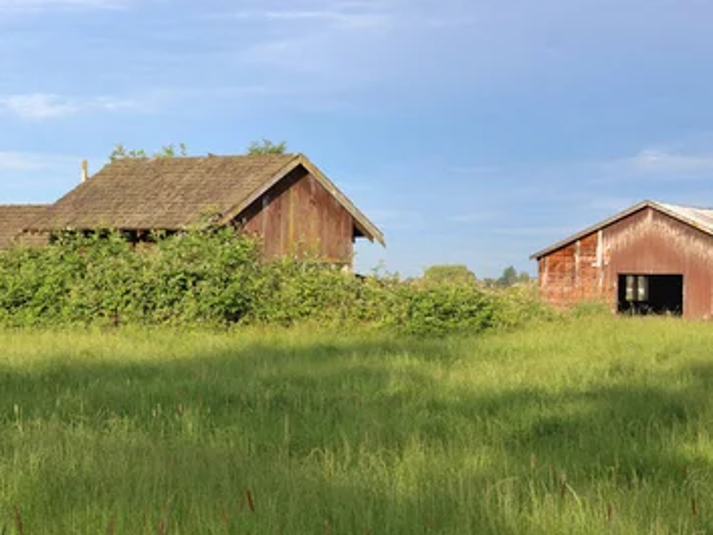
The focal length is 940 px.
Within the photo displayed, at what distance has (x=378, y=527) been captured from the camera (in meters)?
4.85

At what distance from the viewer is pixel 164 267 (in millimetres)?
22599

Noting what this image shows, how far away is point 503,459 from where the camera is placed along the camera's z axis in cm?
712

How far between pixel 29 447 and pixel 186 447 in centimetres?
117

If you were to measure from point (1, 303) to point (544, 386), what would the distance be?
15.4 metres

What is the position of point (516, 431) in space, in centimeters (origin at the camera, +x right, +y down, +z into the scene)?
(146, 150, 872)

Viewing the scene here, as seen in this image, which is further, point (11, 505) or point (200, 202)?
point (200, 202)

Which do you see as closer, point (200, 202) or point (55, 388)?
point (55, 388)

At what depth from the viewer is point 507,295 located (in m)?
24.4

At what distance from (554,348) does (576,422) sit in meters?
8.45

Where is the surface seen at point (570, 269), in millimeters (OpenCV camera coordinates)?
(9393, 83, 41679)

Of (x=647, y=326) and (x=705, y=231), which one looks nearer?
(x=647, y=326)

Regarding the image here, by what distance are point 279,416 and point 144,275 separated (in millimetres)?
14013

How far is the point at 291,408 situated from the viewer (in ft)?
32.7

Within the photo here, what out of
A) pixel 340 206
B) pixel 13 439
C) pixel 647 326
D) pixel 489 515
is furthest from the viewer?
pixel 340 206

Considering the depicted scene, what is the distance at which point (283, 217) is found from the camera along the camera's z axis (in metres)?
33.0

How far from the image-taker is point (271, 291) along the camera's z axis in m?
23.4

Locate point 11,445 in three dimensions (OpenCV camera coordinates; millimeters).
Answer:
(-2622, 1349, 7107)

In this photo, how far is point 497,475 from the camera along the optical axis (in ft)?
21.0

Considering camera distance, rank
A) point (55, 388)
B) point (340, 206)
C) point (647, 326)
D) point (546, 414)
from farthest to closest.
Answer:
point (340, 206) → point (647, 326) → point (55, 388) → point (546, 414)

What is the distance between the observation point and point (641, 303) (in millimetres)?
46539

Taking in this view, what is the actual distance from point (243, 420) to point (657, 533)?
4935 millimetres

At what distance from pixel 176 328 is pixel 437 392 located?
11.6m
